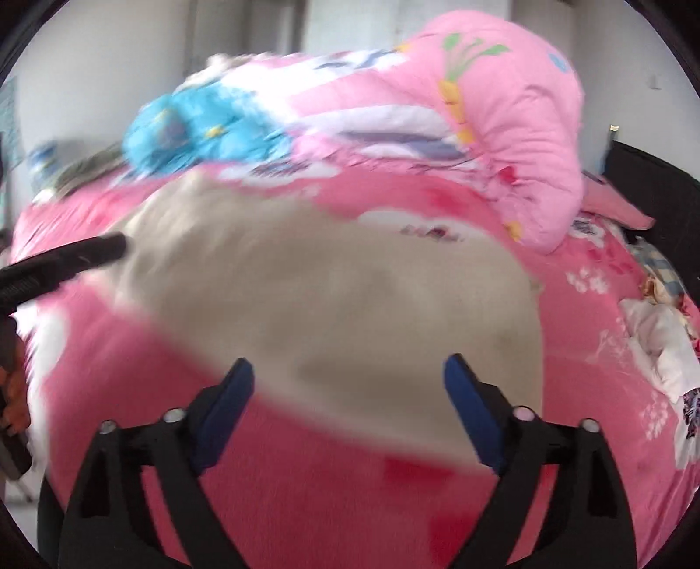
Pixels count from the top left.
the spot at (342, 79) compared to the spot at (405, 327), nearer: spot at (405, 327)
the spot at (240, 345) ↔ the spot at (385, 494) distance (cm): 13.0
nearer to lens (the spot at (213, 298) / the spot at (297, 428)): spot at (297, 428)
